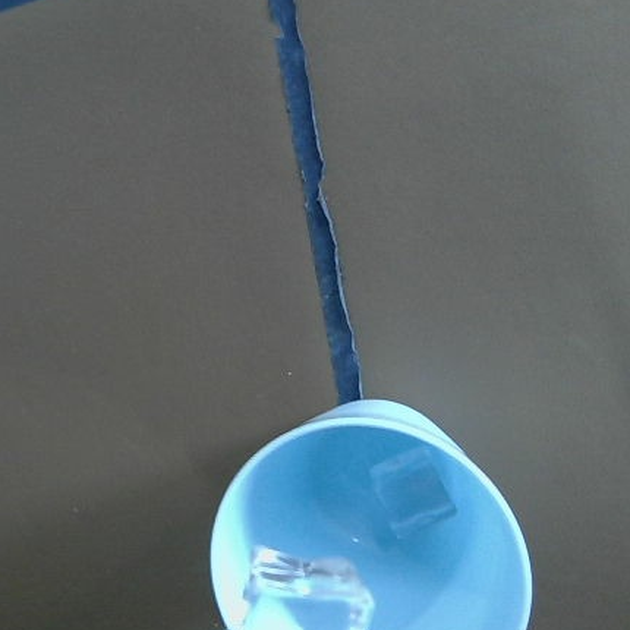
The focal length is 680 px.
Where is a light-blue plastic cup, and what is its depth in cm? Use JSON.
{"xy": [449, 585], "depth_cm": 20.2}
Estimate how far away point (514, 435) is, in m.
0.232
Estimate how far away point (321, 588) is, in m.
0.149
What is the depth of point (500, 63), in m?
0.227
